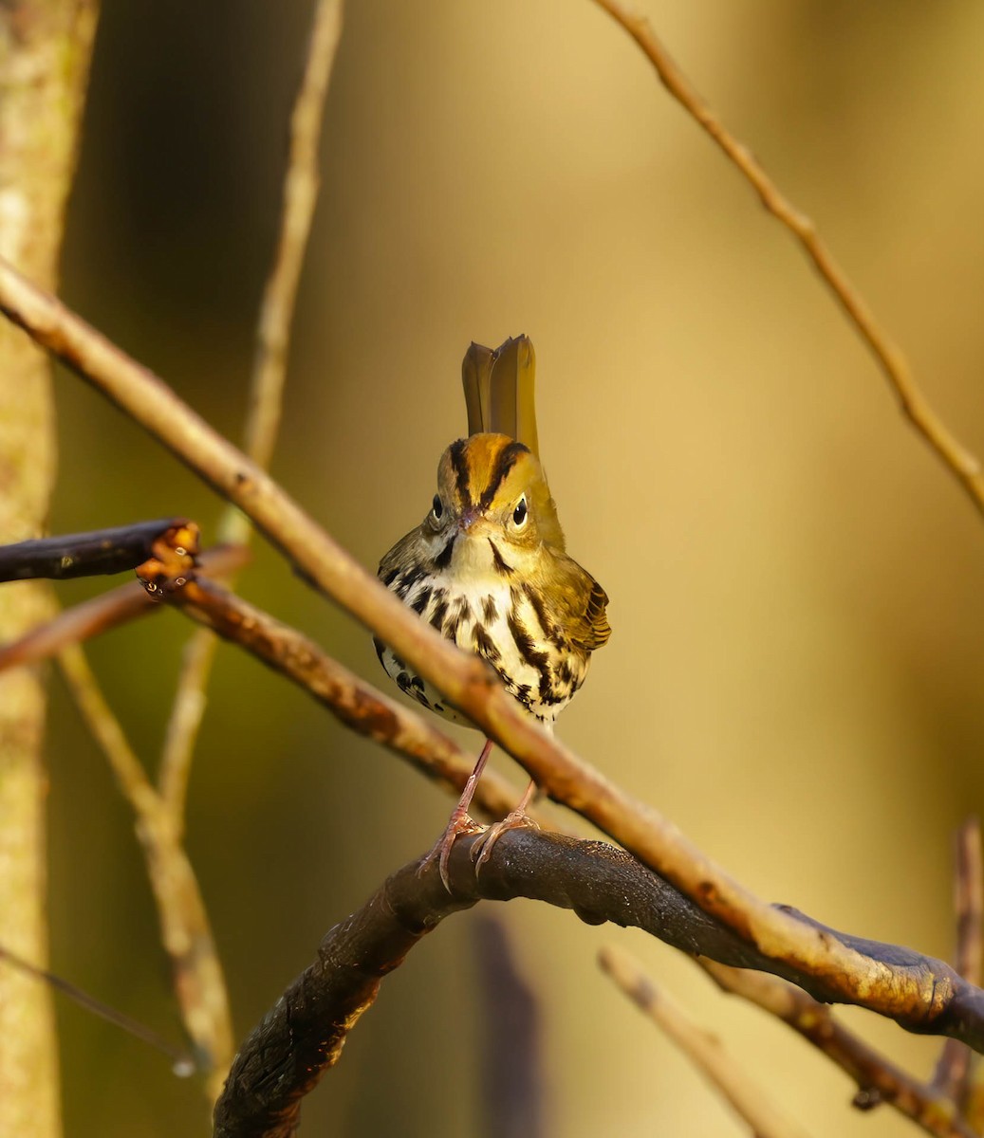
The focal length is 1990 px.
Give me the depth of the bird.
roughly 47.7 cm
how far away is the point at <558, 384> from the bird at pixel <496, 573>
roughly 18.3 cm
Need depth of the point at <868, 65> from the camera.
roughly 68.0 cm
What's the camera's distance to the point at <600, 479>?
roughly 64.3 cm
